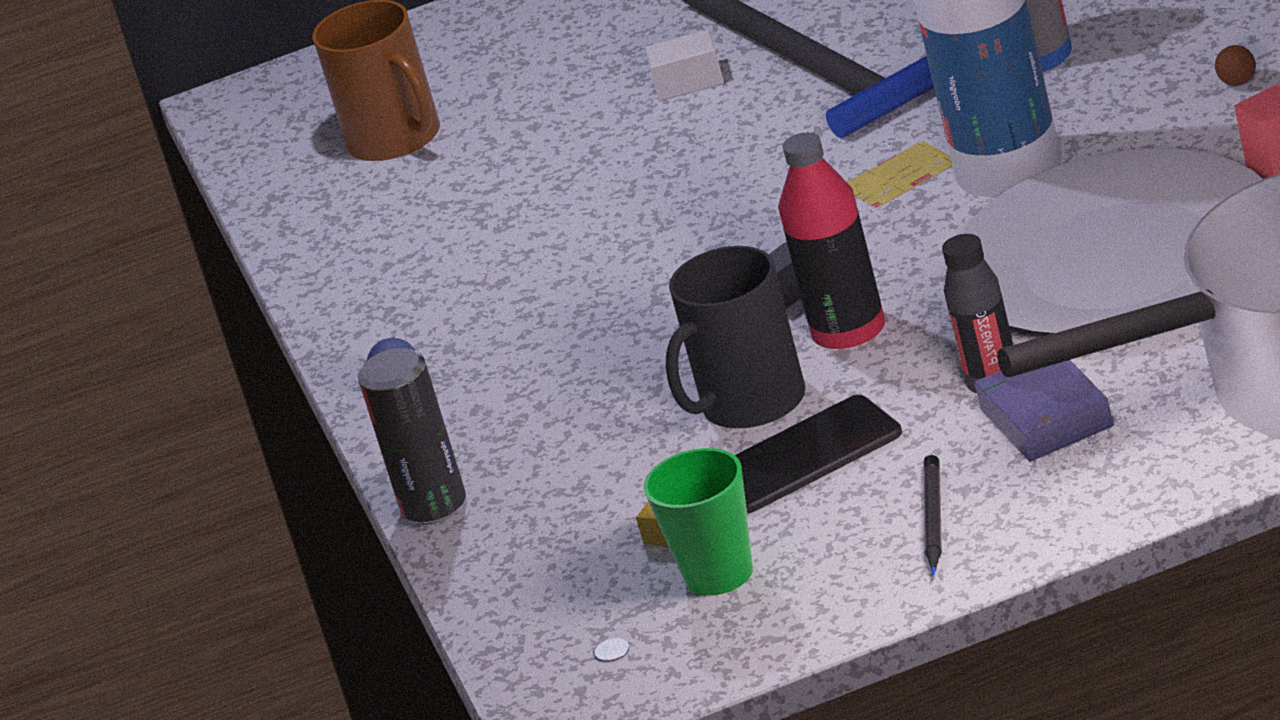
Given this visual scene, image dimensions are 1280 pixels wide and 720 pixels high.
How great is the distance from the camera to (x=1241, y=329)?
11.966 feet

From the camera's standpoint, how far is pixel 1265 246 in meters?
3.796

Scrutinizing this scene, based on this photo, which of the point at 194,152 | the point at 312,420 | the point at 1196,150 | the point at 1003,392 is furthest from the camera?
the point at 312,420

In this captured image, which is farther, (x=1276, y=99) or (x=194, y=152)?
(x=194, y=152)

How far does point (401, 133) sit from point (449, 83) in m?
0.117

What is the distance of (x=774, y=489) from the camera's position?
12.382ft

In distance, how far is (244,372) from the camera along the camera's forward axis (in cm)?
469.4

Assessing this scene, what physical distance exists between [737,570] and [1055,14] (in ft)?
2.397

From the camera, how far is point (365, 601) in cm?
485.2

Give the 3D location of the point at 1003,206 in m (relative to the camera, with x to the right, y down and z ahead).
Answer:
(0.291, -0.123, 4.016)

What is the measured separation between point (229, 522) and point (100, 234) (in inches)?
28.59

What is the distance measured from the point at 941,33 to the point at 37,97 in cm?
272.8

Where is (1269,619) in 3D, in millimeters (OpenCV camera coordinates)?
(624, 257, 4977)

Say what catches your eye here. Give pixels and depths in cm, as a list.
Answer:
- coin (612, 650): 366.1 cm
- box (1044, 408): 374.5 cm

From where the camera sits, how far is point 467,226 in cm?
422.2

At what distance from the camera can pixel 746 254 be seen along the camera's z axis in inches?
152.30

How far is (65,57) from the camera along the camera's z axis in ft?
21.632

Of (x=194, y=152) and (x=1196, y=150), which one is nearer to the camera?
(x=1196, y=150)
